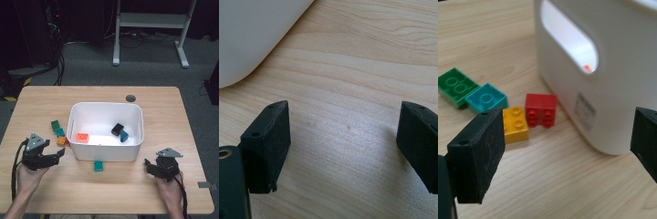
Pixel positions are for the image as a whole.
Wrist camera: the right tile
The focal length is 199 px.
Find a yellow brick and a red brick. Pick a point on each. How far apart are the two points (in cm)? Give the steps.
Yellow brick: pixel (516, 124), depth ≈ 19.3 cm
Red brick: pixel (540, 109), depth ≈ 19.8 cm
Gap across the image ≈ 2.8 cm
Depth gap = 19.8 - 19.3 = 0.5 cm
Total distance = √(gap across the image² + depth gap²) = √(2.8² + 0.5²) = 2.8 cm
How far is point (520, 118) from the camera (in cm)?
20.1
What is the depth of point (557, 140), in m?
0.210
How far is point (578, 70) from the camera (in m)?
0.156
